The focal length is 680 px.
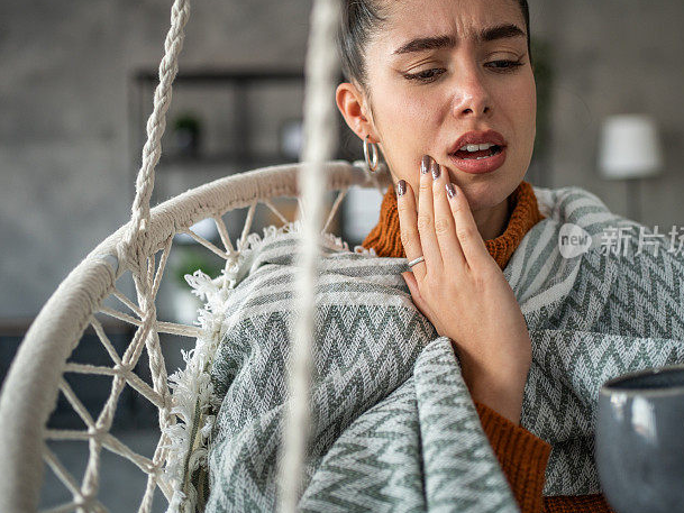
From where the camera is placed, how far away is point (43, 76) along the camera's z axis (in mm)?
3979

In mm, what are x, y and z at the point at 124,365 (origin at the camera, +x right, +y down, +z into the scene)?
(-206, 103, 655)

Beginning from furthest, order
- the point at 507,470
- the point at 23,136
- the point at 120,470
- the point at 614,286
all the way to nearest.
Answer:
1. the point at 23,136
2. the point at 120,470
3. the point at 614,286
4. the point at 507,470

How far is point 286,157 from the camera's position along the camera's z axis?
3.95 m

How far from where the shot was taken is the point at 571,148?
4222mm

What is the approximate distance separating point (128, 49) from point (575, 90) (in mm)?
2699

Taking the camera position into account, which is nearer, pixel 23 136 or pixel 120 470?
pixel 120 470

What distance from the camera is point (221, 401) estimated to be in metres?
0.78

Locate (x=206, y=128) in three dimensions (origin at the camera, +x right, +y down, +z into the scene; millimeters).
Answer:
(-799, -755, 4031)

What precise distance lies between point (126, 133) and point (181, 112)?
1.15ft

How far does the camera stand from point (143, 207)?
0.71m

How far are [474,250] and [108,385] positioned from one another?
117 inches

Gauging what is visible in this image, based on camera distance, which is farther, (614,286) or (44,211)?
(44,211)

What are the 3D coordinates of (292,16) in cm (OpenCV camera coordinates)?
(-29, -144, 406)

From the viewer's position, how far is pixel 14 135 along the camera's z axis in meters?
4.00

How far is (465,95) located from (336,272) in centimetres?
25

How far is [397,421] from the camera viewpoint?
0.62 metres

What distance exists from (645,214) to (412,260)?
3.90m

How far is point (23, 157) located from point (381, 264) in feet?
12.3

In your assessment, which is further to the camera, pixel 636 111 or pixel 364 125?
pixel 636 111

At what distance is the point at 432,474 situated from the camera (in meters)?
0.54

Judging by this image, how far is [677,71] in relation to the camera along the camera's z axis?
162 inches

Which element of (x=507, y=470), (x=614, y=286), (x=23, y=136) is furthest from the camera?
(x=23, y=136)
